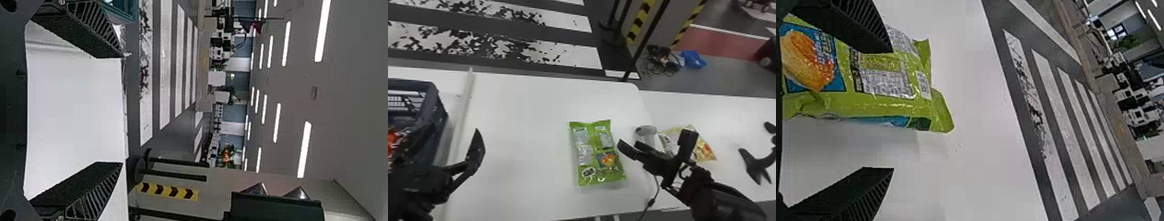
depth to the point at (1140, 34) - 41 feet
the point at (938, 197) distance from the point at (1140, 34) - 53 feet
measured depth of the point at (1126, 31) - 42 feet
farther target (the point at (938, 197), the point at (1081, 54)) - The point at (1081, 54)
